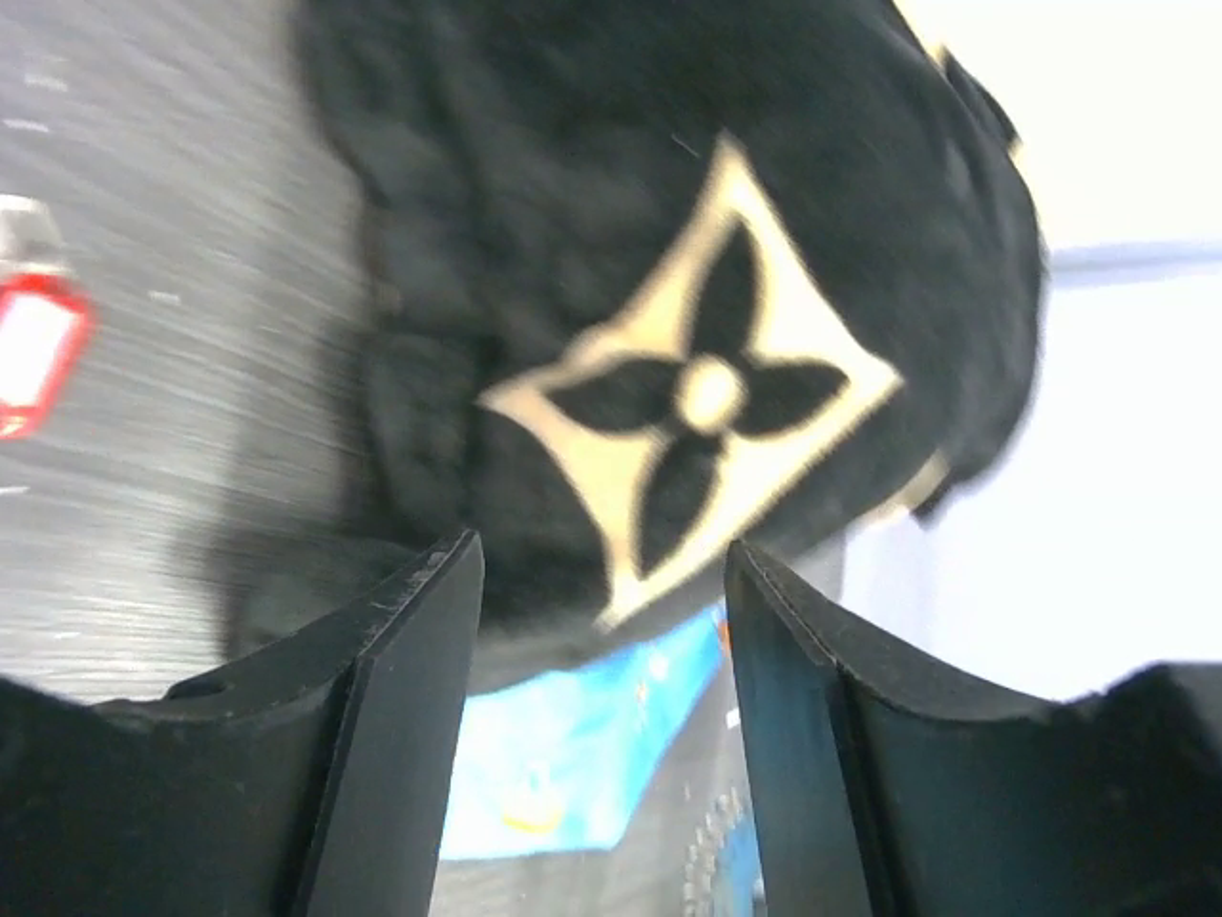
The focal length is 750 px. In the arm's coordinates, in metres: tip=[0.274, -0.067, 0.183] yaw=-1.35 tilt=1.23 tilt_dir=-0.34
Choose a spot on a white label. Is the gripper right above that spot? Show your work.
White label: pixel (35, 325)
Spot straight below the gripper: (165, 520)
Offset right in the picture ≈ -0.040 m
Offset up in the picture ≈ 0.055 m
Picture right, in the arm's axes = (cos(yaw), sin(yaw)) = (cos(-1.35), sin(-1.35)) = (0.219, -0.976)
Picture up, in the arm's axes = (-sin(yaw), cos(yaw)) = (0.976, 0.219)
Move = offset right × picture right + offset up × picture up = -0.040 × (0.219, -0.976) + 0.055 × (0.976, 0.219) = (0.045, 0.051) m
Target = tip + move = (0.274, -0.067) + (0.045, 0.051) = (0.319, -0.016) m
Distance to move = √(0.045² + 0.051²) = 0.068 m
Lined up (within 0.02 m)? 0.068 ≥ 0.02, so no
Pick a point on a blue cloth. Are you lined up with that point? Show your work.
Blue cloth: pixel (562, 749)
Spot straight below the gripper: (165, 520)
Offset right in the picture ≈ 0.215 m
Offset up in the picture ≈ -0.132 m
Picture right, in the arm's axes = (cos(yaw), sin(yaw)) = (cos(-1.35), sin(-1.35)) = (0.219, -0.976)
Picture up, in the arm's axes = (-sin(yaw), cos(yaw)) = (0.976, 0.219)
Move = offset right × picture right + offset up × picture up = 0.215 × (0.219, -0.976) + (-0.132) × (0.976, 0.219) = (-0.082, -0.239) m
Target = tip + move = (0.274, -0.067) + (-0.082, -0.239) = (0.192, -0.306) m
Distance to move = √((-0.082)² + (-0.239)²) = 0.253 m
Lined up (within 0.02 m)? 0.253 ≥ 0.02, so no
